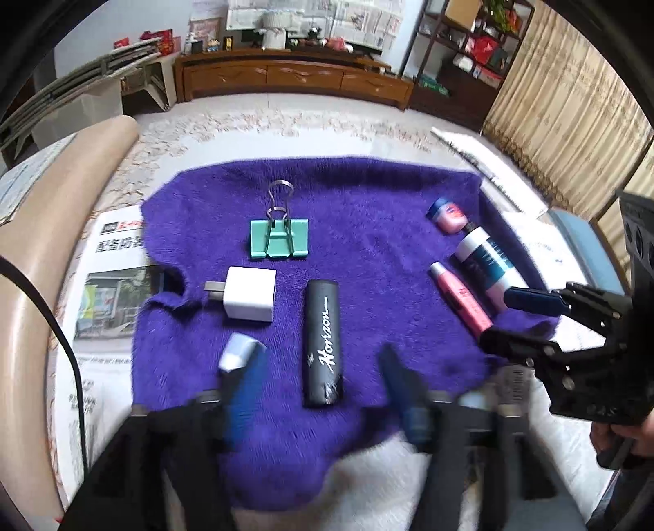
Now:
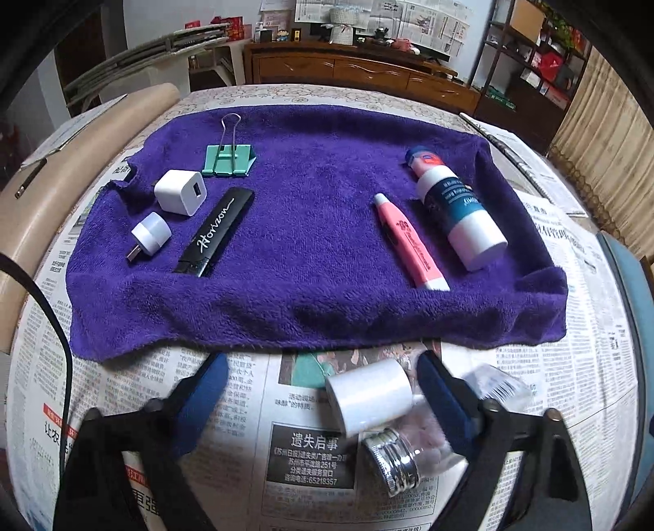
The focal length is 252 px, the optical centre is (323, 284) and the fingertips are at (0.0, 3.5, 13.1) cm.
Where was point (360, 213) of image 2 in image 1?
[424, 284]
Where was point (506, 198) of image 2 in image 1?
[509, 238]
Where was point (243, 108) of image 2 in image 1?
[266, 161]
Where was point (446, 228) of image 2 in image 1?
[486, 285]
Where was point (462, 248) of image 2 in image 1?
[500, 300]
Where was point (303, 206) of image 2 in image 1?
[382, 288]
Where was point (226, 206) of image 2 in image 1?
[324, 309]
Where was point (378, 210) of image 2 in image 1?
[437, 279]
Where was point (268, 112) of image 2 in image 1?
[296, 168]
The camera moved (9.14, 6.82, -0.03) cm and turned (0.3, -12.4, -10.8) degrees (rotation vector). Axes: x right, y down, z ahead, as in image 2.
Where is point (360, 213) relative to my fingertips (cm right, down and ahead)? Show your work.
In image 1: (424, 284)
Lens distortion: small
Corrected for the turn = (424, 284) rotated by (-0.3, 12.4, 10.8) degrees = (492, 312)
Parallax in x = 492 - 360 = 132 px
Pixels from centre = 492 - 323 = 169 px
Depth = (focal length × move right - pixels from centre × move ahead) / parallax = (252 × 9.14 - 169 × (-0.03)) / 132 = (2303.28 - (-5.07)) / 132 = 2308.35 / 132 = 17.5 cm
Right of the camera ≈ 2.7 cm
Down from the camera ≈ -5.1 cm
From the fingertips = (right, down, depth) - fingertips = (2.7, -5.1, 17.5) - (0.0, 3.5, 13.1) = (2.7, -8.6, 4.4) cm
Between the fingers? no
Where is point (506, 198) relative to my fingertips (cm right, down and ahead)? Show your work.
In image 1: (509, 238)
Lens distortion: too large to triangulate
Estimated depth ≈ 16.7 cm
Right of the camera ≈ 15.9 cm
Down from the camera ≈ -7.5 cm
From the fingertips = (right, down, depth) - fingertips = (15.9, -7.5, 16.7) - (0.0, 3.5, 13.1) = (15.9, -11.0, 3.6) cm
Between the fingers? no
